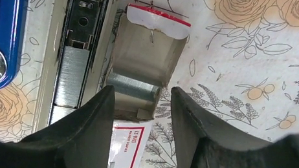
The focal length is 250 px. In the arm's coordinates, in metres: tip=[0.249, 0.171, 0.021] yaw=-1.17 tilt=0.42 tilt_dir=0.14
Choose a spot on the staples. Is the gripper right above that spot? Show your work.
Staples: at (133, 86)
Going straight down, the gripper lands at: (140, 81)
Error right in the picture ≈ -0.004 m
Error up in the picture ≈ -0.004 m
Picture right, in the arm's axes = (cos(yaw), sin(yaw)) = (cos(-1.17), sin(-1.17)) = (0.390, -0.921)
Picture up, in the arm's axes = (-sin(yaw), cos(yaw)) = (0.921, 0.390)
Move = error right × picture right + error up × picture up = -0.004 × (0.390, -0.921) + (-0.004) × (0.921, 0.390) = (-0.005, 0.002) m
Goal = tip + move = (0.249, 0.171) + (-0.005, 0.002) = (0.244, 0.173) m
Distance to move = √((-0.005)² + 0.002²) = 0.005 m
Lined up (within 0.02 m)? 0.005 < 0.02, so yes
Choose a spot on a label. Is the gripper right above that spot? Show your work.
Label: at (125, 161)
Going straight down, the gripper lands at: (140, 81)
Error right in the picture ≈ -0.011 m
Error up in the picture ≈ -0.060 m
Picture right, in the arm's axes = (cos(yaw), sin(yaw)) = (cos(-1.17), sin(-1.17)) = (0.390, -0.921)
Picture up, in the arm's axes = (-sin(yaw), cos(yaw)) = (0.921, 0.390)
Move = error right × picture right + error up × picture up = -0.011 × (0.390, -0.921) + (-0.060) × (0.921, 0.390) = (-0.060, -0.013) m
Goal = tip + move = (0.249, 0.171) + (-0.060, -0.013) = (0.189, 0.158) m
Distance to move = √((-0.060)² + (-0.013)²) = 0.061 m
Lined up (within 0.02 m)? 0.061 ≥ 0.02, so no
